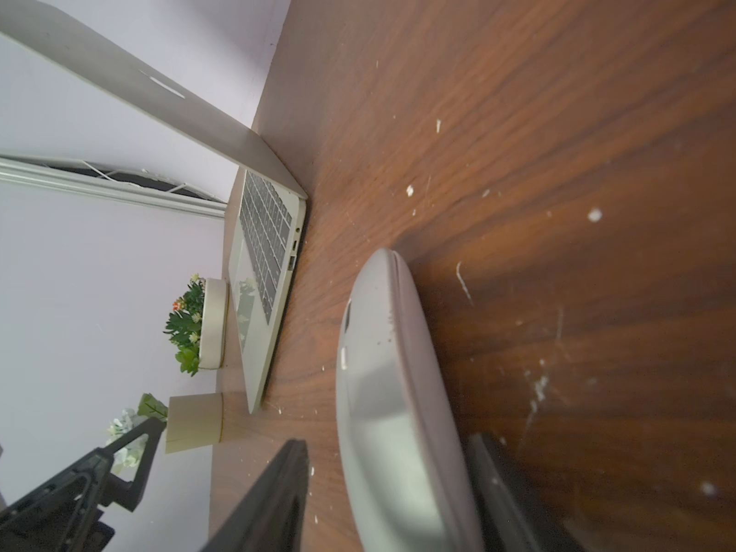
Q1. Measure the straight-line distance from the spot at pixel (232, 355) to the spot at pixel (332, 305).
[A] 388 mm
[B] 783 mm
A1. [A]

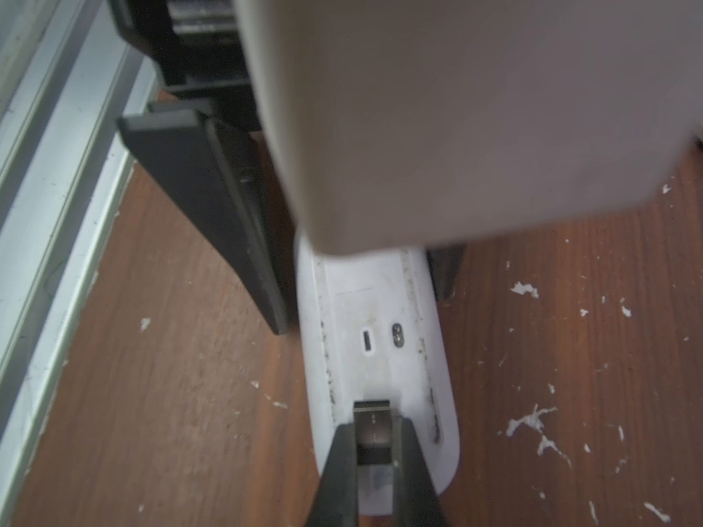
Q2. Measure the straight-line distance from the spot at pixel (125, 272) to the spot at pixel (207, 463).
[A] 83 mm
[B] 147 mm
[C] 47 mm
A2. [A]

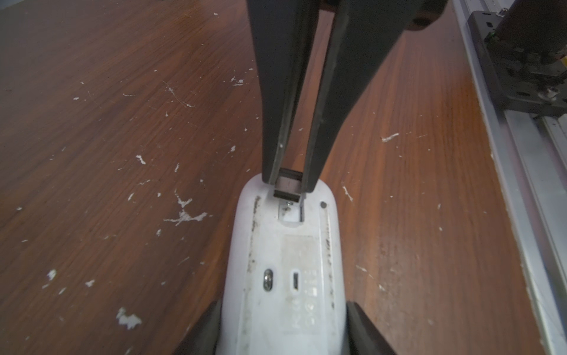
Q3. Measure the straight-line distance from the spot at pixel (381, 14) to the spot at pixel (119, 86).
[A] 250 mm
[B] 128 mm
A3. [A]

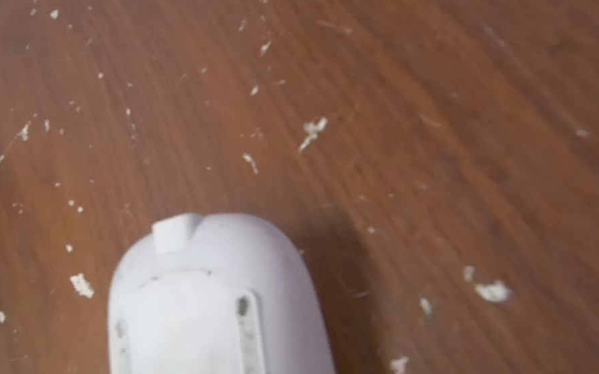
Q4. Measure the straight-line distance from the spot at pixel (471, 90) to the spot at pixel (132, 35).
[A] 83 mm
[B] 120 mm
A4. [B]

